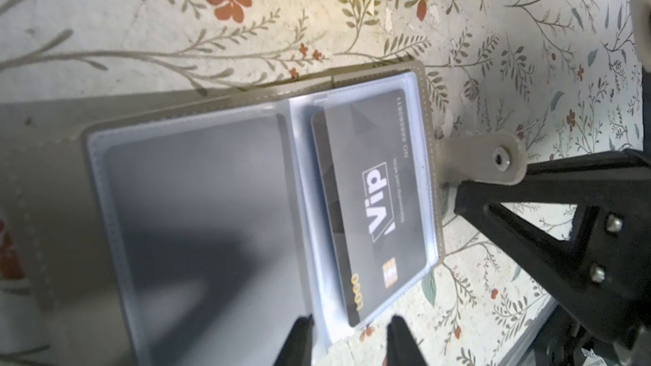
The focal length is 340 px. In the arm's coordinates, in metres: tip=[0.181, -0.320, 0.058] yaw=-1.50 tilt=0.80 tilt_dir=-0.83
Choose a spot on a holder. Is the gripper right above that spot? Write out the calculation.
Holder: pixel (198, 238)
Going straight down, the gripper lands at: (283, 297)
Gap right in the image ≈ -0.028 m
Gap up in the image ≈ 0.024 m
Image right, in the arm's axes = (cos(yaw), sin(yaw)) = (cos(-1.50), sin(-1.50)) = (0.071, -0.997)
Image up, in the arm's axes = (-sin(yaw), cos(yaw)) = (0.997, 0.071)
Move = gap right × image right + gap up × image up = -0.028 × (0.071, -0.997) + 0.024 × (0.997, 0.071) = (0.022, 0.030) m
Target = tip + move = (0.181, -0.320) + (0.022, 0.030) = (0.203, -0.290) m
Distance to move = √(0.022² + 0.030²) = 0.037 m
Lined up (within 0.02 m)? 0.037 ≥ 0.02, so no
